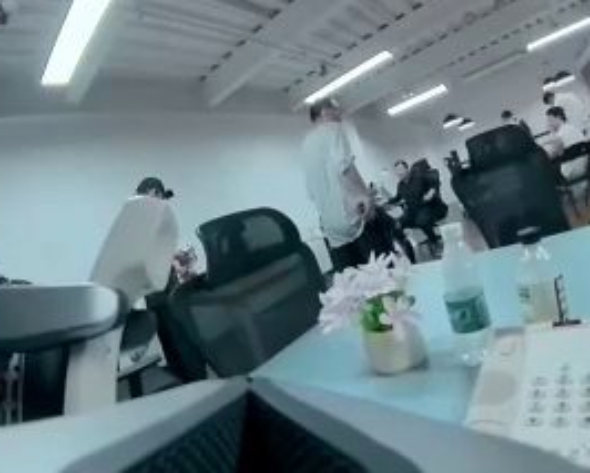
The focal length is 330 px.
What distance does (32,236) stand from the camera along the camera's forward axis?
208.1 centimetres

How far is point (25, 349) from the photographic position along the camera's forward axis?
5.25 inches

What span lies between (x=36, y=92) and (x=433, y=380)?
3.276 meters

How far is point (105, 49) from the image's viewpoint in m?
1.960

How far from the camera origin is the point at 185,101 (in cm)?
322.9

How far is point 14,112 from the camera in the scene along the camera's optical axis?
2059mm

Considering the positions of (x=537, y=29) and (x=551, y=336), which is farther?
(x=537, y=29)

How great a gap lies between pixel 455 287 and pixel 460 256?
0.047 metres

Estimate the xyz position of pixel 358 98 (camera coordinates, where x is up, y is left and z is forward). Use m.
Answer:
(1.953, -0.937, 4.559)

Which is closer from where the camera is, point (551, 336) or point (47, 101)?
point (551, 336)

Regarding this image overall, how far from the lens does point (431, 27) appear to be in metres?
3.416

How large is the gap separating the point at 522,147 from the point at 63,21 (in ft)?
7.517

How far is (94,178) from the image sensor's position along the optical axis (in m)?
2.476

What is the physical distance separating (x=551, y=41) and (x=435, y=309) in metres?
5.478

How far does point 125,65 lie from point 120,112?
44.4cm

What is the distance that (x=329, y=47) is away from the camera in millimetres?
3676

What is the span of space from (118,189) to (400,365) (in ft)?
8.956

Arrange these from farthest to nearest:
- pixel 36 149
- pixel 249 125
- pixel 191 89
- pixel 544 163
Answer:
pixel 249 125
pixel 191 89
pixel 36 149
pixel 544 163

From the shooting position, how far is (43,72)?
1535mm

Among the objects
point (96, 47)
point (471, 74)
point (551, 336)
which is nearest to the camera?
point (551, 336)

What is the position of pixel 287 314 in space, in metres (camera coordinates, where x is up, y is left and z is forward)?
(-0.214, 0.020, 0.916)

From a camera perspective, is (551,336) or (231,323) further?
(231,323)

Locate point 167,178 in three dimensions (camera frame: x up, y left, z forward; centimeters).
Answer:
(53.2, 118.7, 294.2)
